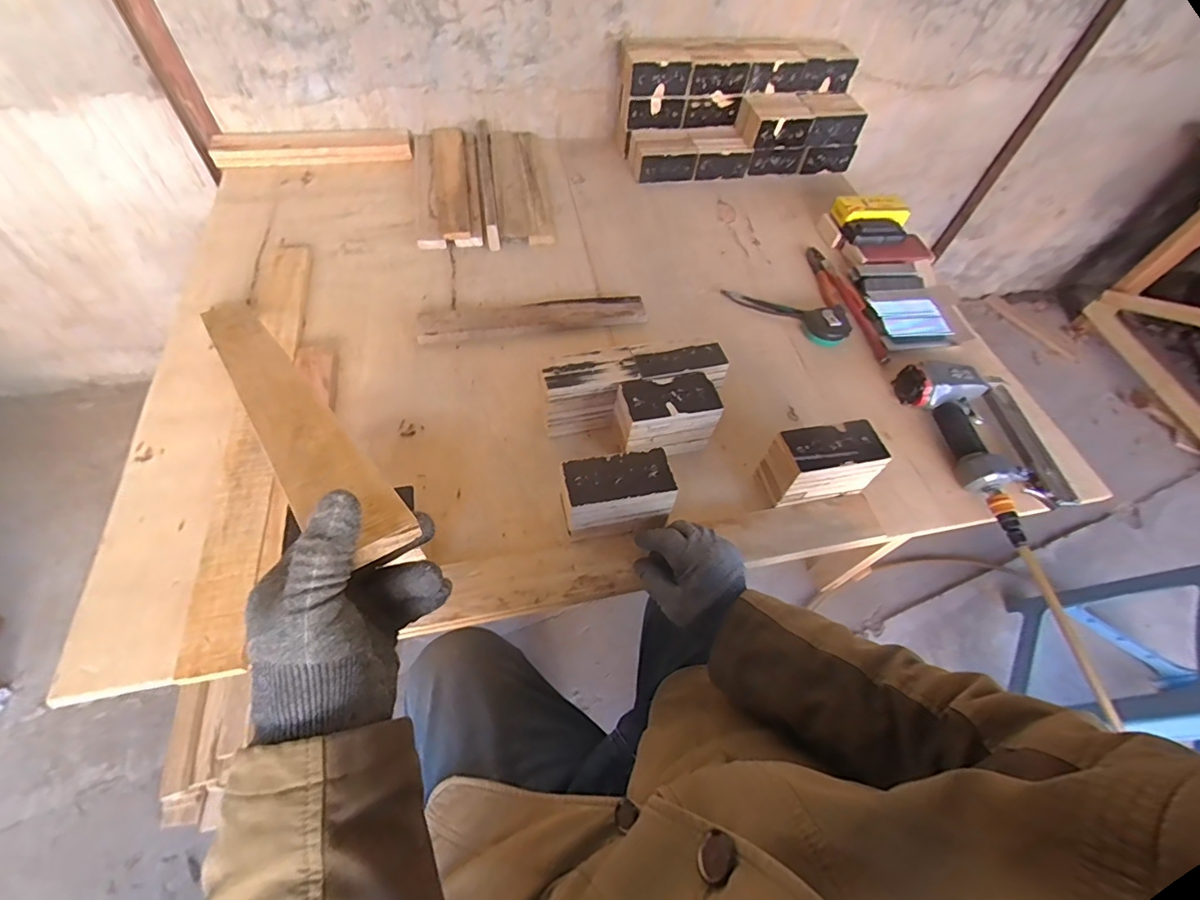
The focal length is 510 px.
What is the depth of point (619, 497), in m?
0.537
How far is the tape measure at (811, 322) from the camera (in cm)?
84.0
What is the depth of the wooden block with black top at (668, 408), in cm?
65.0
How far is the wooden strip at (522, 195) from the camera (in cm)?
96.3
